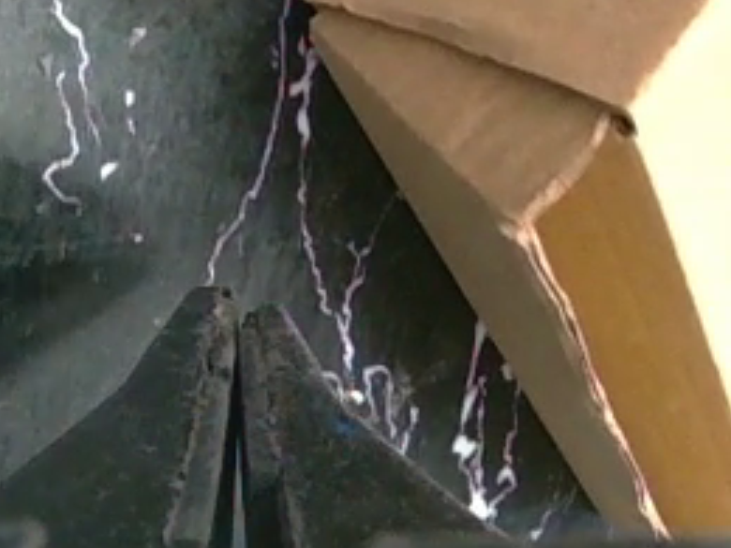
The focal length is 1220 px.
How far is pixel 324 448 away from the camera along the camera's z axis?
96 millimetres

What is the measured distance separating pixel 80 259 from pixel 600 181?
0.204 feet

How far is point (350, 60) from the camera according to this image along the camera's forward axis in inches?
5.94

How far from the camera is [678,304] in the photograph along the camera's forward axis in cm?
15.6

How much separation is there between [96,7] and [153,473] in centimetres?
6.6

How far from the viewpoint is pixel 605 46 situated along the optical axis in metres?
0.133

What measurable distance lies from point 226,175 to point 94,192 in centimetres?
2.1

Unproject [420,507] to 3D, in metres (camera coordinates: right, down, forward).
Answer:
(0.004, 0.016, 0.086)

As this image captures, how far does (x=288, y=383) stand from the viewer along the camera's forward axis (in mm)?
111

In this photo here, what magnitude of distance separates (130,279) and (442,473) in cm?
9.7

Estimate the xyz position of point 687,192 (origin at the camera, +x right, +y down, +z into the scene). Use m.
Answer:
(0.037, -0.010, 0.144)

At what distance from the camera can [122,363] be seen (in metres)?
0.160

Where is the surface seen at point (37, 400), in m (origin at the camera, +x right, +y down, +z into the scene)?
(-0.041, 0.016, 0.151)

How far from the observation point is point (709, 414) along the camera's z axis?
0.178 meters

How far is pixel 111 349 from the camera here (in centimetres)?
15.7

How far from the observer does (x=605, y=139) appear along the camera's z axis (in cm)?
13.2

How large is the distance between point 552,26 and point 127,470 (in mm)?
74
